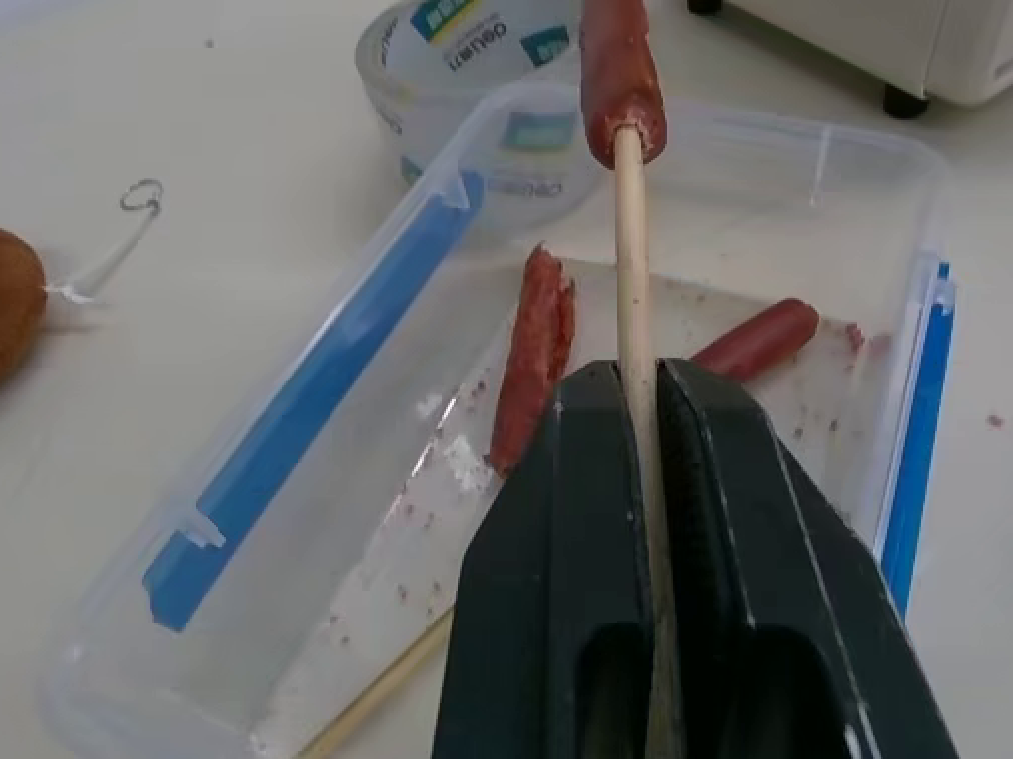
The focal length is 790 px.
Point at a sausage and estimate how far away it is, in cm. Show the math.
Location: (618, 70)
Opposite edges: (582, 69), (653, 56)
Apparent size = √((653 - 582)² + (69 - 56)²) = 72 px
Physical size ≈ 1.3 cm
Depth = focal length × physical size / apparent size = 790 × 1.3 / 72 = 14.3 cm
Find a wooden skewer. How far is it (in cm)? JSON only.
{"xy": [428, 646], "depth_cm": 19.9}
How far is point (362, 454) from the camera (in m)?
0.242
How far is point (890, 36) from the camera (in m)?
0.296
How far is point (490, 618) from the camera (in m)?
0.061
